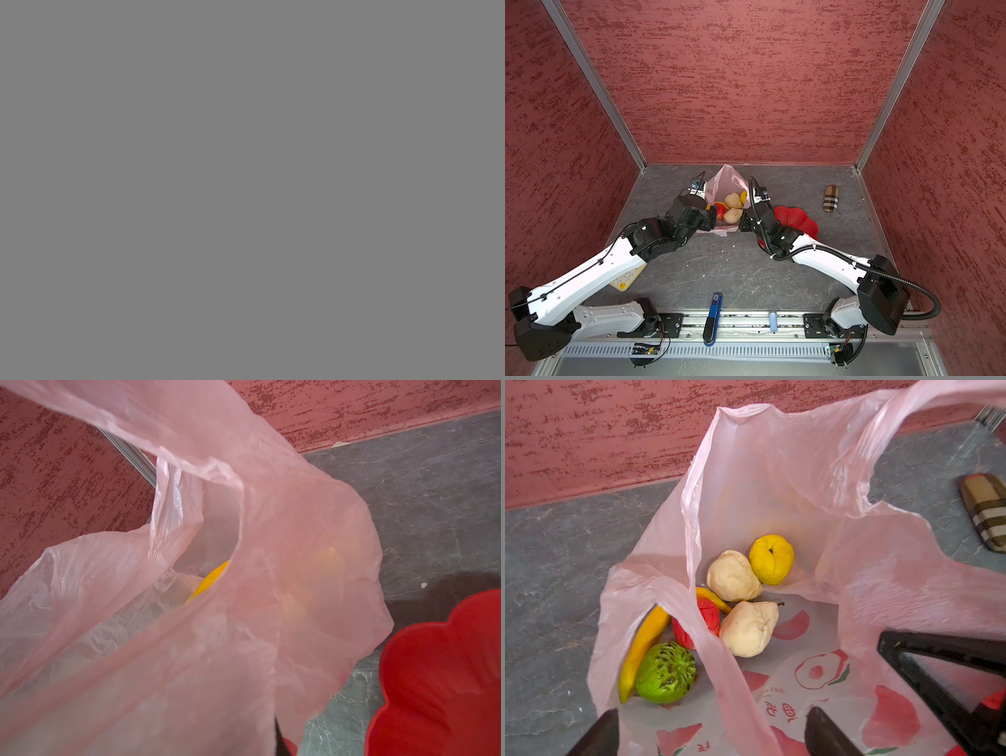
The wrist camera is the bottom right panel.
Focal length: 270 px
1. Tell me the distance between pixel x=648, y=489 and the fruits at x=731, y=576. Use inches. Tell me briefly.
I'd say 11.6 inches.
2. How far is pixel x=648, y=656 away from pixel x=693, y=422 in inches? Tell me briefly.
approx 16.1 inches
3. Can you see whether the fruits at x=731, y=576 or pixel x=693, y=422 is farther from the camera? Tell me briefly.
I'd go with pixel x=693, y=422.
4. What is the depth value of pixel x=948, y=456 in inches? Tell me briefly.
The camera is 24.6 inches from pixel x=948, y=456.
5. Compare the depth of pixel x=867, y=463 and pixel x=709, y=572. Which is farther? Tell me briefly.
Pixel x=709, y=572 is further away.
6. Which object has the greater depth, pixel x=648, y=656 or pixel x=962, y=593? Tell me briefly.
Pixel x=648, y=656 is the farther one.
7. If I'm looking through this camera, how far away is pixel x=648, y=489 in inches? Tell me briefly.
21.2 inches or so.
